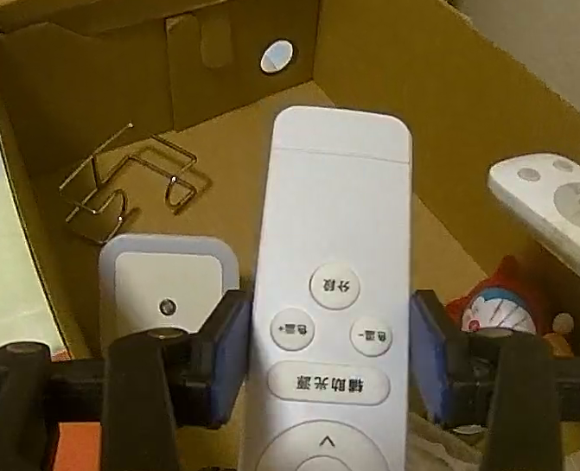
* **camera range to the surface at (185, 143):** 15.8 inches
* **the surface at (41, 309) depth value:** 12.9 inches
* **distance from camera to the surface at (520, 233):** 12.3 inches
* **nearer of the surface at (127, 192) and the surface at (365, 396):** the surface at (365, 396)
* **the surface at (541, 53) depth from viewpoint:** 31.9 inches
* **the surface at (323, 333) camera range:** 5.8 inches
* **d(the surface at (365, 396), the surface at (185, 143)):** 11.3 inches
